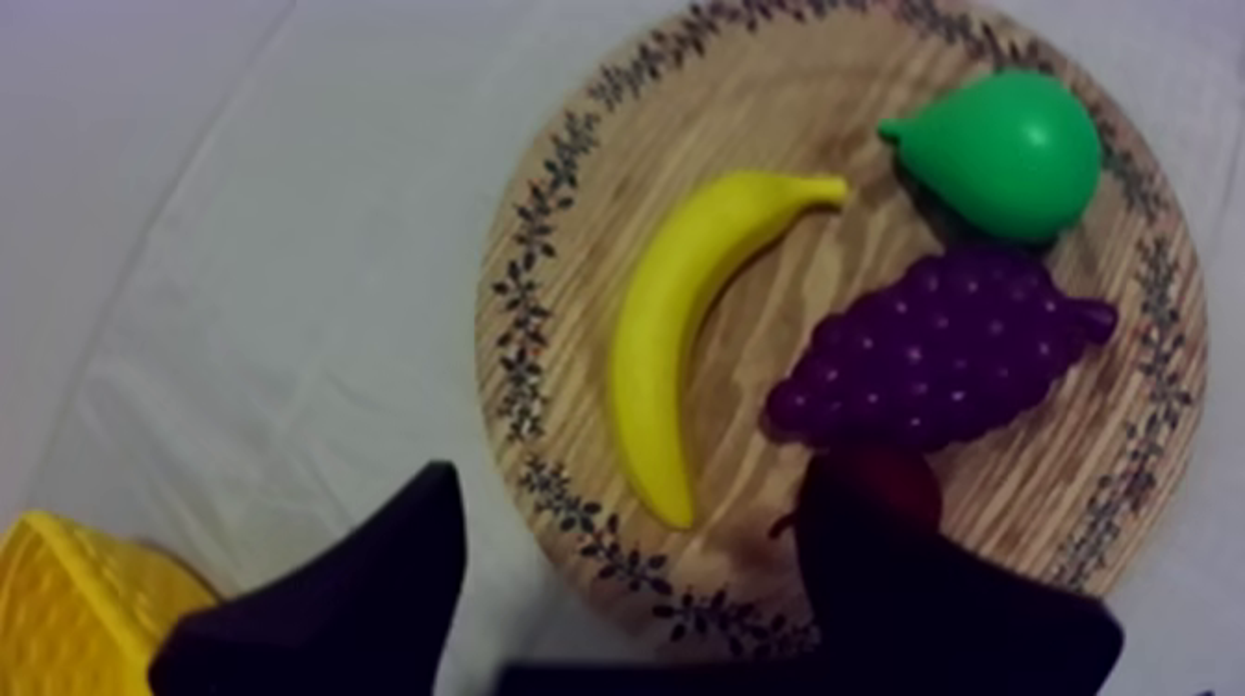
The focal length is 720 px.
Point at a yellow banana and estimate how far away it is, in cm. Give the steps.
Position in the image: (667, 352)
Edges: (626, 473), (769, 172)
Apparent span = √((769 - 626)² + (473 - 172)²) = 333 px
Real span ≈ 13.7 cm
Depth = focal length · real span / apparent span = 720 · 13.7 / 333 = 29.6 cm
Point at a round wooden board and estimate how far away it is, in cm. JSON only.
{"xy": [527, 241], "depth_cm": 32.8}
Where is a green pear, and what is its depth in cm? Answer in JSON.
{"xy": [1010, 147], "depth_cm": 23.0}
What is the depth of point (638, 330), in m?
0.281
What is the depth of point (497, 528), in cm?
31.4
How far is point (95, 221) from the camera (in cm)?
40.0
